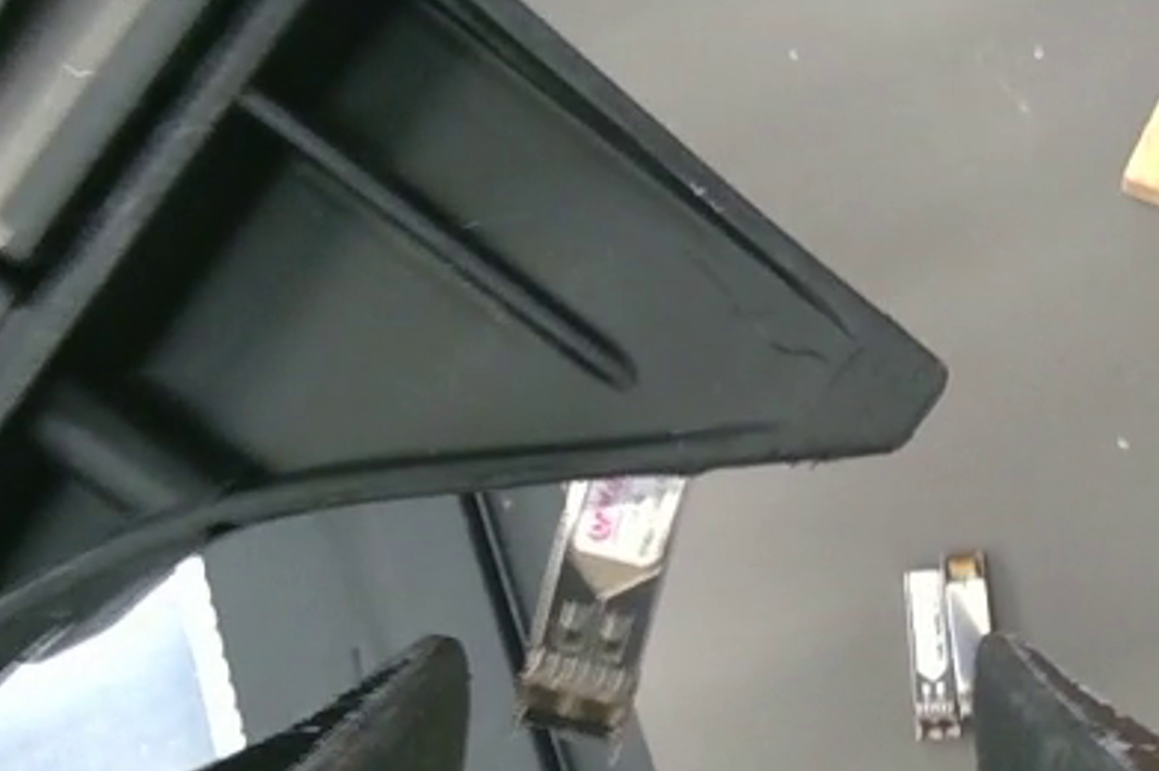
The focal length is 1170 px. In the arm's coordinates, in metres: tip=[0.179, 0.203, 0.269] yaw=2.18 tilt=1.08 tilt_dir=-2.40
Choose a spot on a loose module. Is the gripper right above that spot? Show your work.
Loose module: pixel (938, 647)
Spot straight below the gripper: (901, 701)
Gap right in the picture ≈ 0.013 m
Gap up in the picture ≈ 0.017 m
Picture right, in the arm's axes = (cos(yaw), sin(yaw)) = (cos(2.18), sin(2.18)) = (-0.572, 0.820)
Picture up, in the arm's axes = (-sin(yaw), cos(yaw)) = (-0.820, -0.572)
Move = gap right * picture right + gap up * picture up = 0.013 * (-0.572, 0.820) + 0.017 * (-0.820, -0.572) = (-0.021, 0.001) m
Target = tip + move = (0.179, 0.203) + (-0.021, 0.001) = (0.158, 0.204) m
Distance to move = sqrt((-0.021)^2 + 0.001^2) = 0.021 m
Lined up (within 0.02 m)? 0.021 >= 0.02, so no
